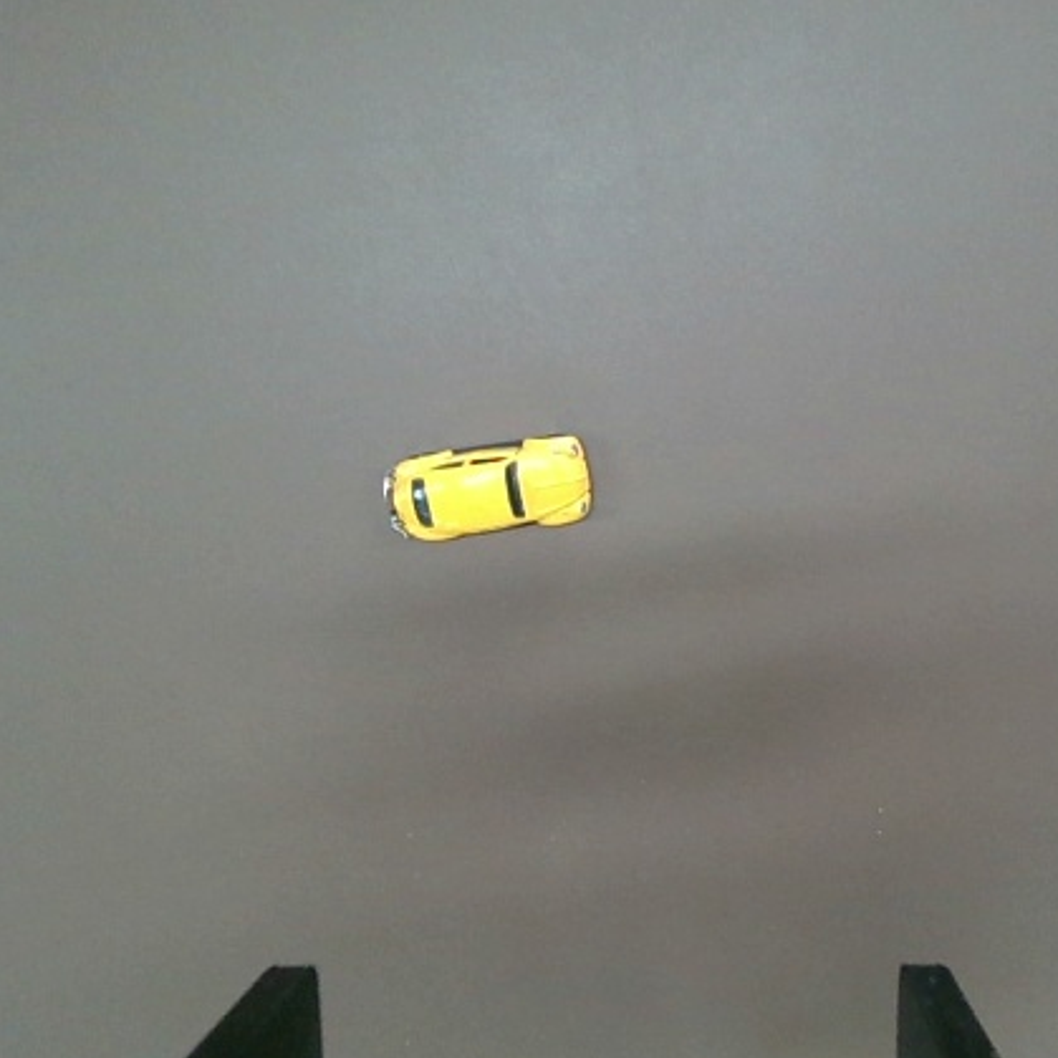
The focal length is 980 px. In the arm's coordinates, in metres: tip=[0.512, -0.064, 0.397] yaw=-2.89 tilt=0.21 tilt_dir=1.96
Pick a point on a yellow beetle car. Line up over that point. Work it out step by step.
Yellow beetle car: pixel (478, 488)
Spot straight below the gripper: (632, 511)
Error right in the image ≈ -0.080 m
Error up in the image ≈ 0.021 m
Image right, in the arm's axes = (cos(yaw), sin(yaw)) = (cos(-2.89), sin(-2.89)) = (-0.969, -0.249)
Image up, in the arm's axes = (-sin(yaw), cos(yaw)) = (0.249, -0.969)
Move = error right · image right + error up · image up = -0.080 · (-0.969, -0.249) + 0.021 · (0.249, -0.969) = (0.083, 0.000) m
Goal = tip + move = (0.512, -0.064) + (0.083, 0.000) = (0.595, -0.064) m
Distance to move = √(0.083² + 0.000²) = 0.083 m
Lined up before the move (within 0.02 m)? 0.083 ≥ 0.02, so no
